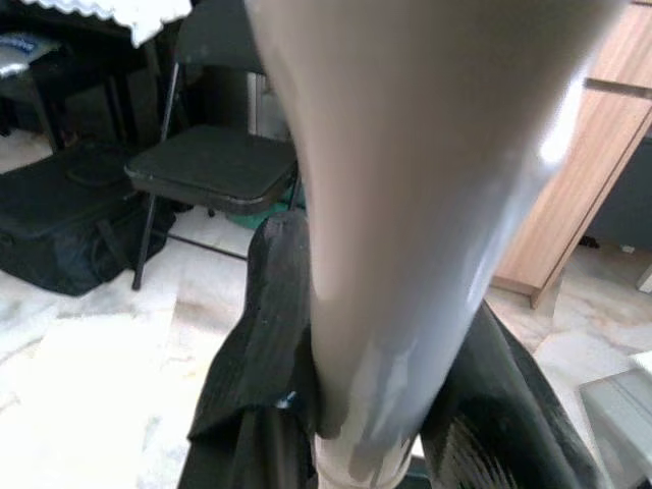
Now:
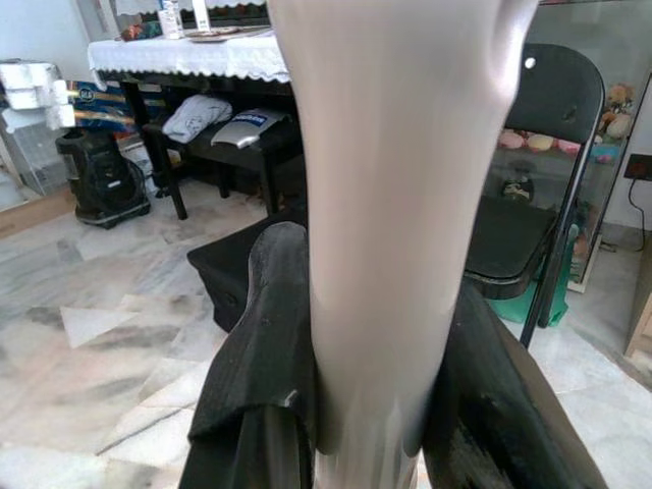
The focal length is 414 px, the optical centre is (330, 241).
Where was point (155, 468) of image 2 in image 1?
out of view
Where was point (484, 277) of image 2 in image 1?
[233, 198]
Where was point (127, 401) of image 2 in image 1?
out of view
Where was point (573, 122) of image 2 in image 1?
hidden
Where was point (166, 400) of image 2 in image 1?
out of view
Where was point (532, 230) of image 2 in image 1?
[283, 163]
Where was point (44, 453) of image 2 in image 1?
out of view
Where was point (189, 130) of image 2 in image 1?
out of view
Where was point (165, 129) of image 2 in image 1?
out of view
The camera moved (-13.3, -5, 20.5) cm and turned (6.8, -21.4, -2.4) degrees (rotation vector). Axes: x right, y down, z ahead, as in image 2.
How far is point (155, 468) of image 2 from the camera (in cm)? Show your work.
Same point in image 1: out of view, so can't triangulate
Depth by eye ≈ 89.8 cm
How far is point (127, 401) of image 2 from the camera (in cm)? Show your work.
Same point in image 1: out of view, so can't triangulate
Depth by eye ≈ 104.5 cm
